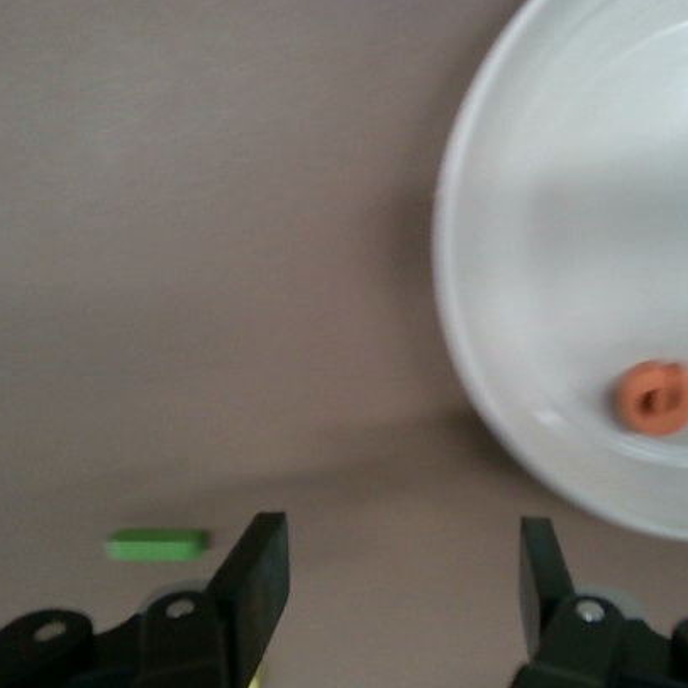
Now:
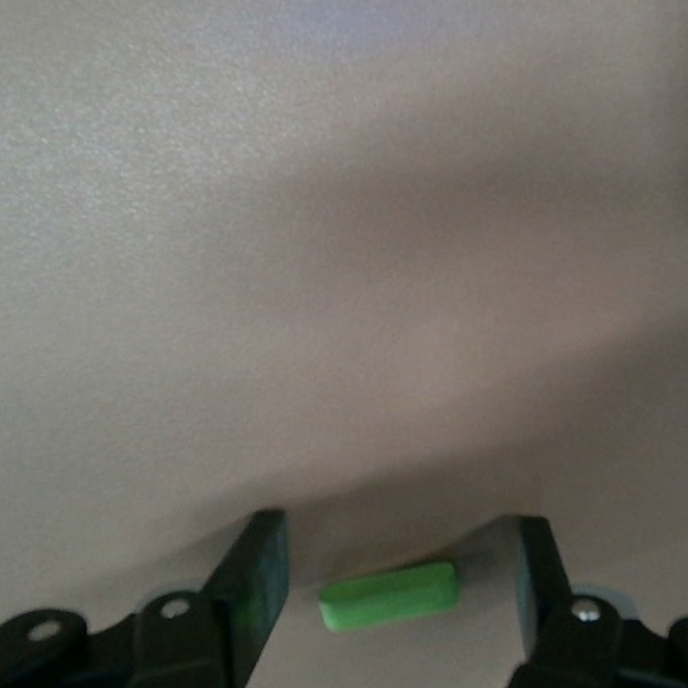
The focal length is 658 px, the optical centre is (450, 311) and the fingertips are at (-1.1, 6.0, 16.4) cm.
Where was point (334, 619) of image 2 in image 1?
[116, 552]
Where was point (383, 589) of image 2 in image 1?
[152, 539]
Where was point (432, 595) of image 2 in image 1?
[181, 549]
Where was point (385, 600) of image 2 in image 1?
[151, 546]
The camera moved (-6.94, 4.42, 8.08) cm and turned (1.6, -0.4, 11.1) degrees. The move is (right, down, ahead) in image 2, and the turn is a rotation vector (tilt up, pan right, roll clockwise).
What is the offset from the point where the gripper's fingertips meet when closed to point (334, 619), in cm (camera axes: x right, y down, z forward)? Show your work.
Match in image 1: (116, 552)
Lens distortion: small
Corrected for the turn = (116, 552) rotated by (-1.6, 0.4, -11.1) degrees = (173, 632)
Parallax in x = 173 - 334 = -161 px
Pixels from centre = 173 - 450 = -277 px
Depth = (focal length * move right - pixels from centre * move ahead) / parallax = (658 * (-6.94) - (-277) * 8.08) / (-161) = (-4566.52 - (-2238.16)) / (-161) = -2328.36 / (-161) = 14.5 cm
Right of the camera = (x - centre x) * depth / focal length = (334 - 450) * 14.5 / 658 = -2.6 cm
Down from the camera = (y - centre y) * depth / focal length = (619 - 311) * 14.5 / 658 = 6.8 cm
From the fingertips = (right, down, depth) - fingertips = (-2.6, 6.8, 14.5) - (-1.1, 6.0, 16.4) = (-1.5, 0.8, -1.9) cm
Between the fingers? yes
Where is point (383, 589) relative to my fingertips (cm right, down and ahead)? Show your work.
Match in image 1: (152, 539)
Lens distortion: small
Corrected for the turn = (152, 539) rotated by (-1.6, 0.4, -11.1) degrees = (206, 612)
Parallax in x = 206 - 383 = -177 px
Pixels from centre = 206 - 450 = -244 px
Depth = (focal length * move right - pixels from centre * move ahead) / parallax = (658 * (-6.94) - (-244) * 8.08) / (-177) = (-4566.52 - (-1971.52)) / (-177) = -2595 / (-177) = 14.7 cm
Right of the camera = (x - centre x) * depth / focal length = (383 - 450) * 14.7 / 658 = -1.5 cm
Down from the camera = (y - centre y) * depth / focal length = (589 - 311) * 14.7 / 658 = 6.2 cm
From the fingertips = (right, down, depth) - fingertips = (-1.5, 6.2, 14.7) - (-1.1, 6.0, 16.4) = (-0.4, 0.2, -1.7) cm
Between the fingers? yes
